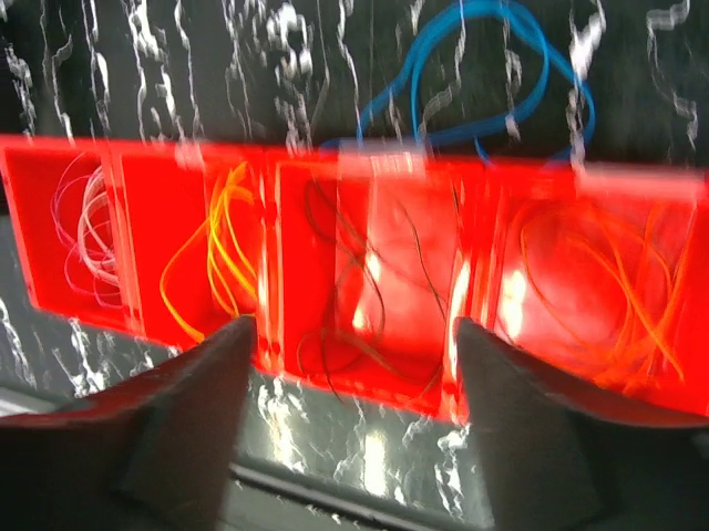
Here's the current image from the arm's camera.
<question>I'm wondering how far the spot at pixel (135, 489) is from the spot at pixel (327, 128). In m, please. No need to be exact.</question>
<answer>0.28 meters.</answer>
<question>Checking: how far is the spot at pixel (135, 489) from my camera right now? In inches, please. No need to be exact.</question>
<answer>3 inches.</answer>
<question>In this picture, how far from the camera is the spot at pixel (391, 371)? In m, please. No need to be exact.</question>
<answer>0.32 meters.</answer>
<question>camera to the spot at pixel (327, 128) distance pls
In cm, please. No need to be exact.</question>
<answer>31 centimeters.</answer>
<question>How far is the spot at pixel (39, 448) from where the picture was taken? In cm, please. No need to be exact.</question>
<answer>5 centimeters.</answer>
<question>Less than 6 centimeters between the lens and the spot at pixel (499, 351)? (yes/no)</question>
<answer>No.</answer>
